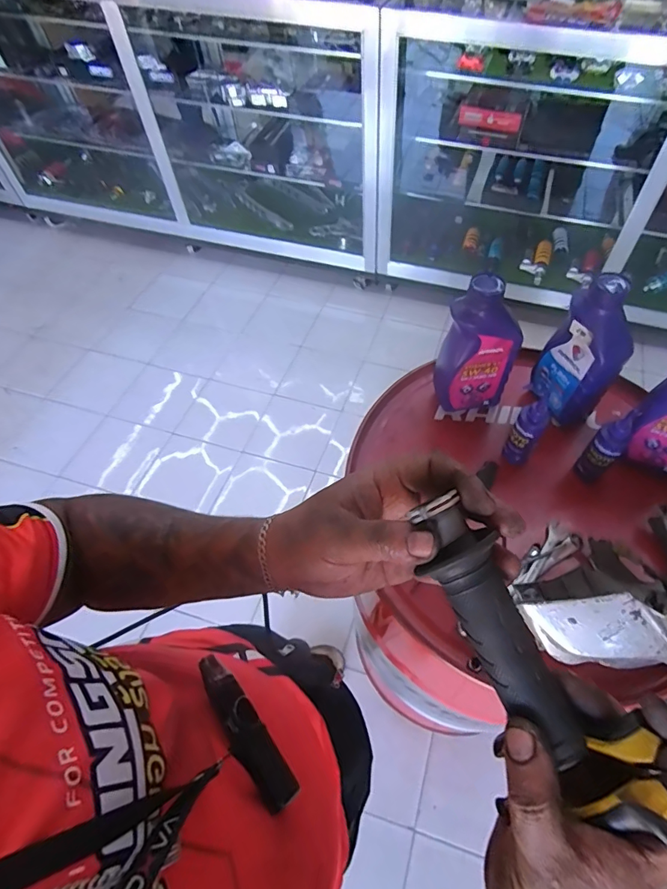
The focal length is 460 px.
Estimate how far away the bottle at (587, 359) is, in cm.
68.0
